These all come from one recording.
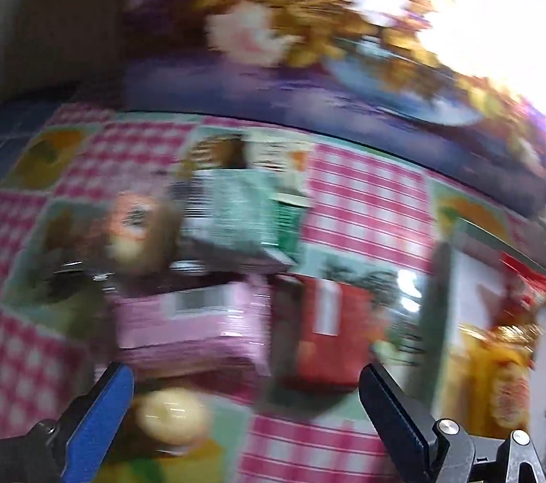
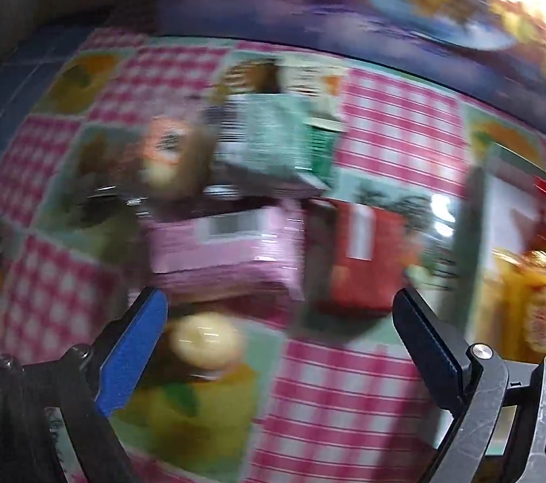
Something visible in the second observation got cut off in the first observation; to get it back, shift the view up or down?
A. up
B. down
B
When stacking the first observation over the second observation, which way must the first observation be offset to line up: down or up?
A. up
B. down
A
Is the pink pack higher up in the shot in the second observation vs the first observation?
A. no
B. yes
B
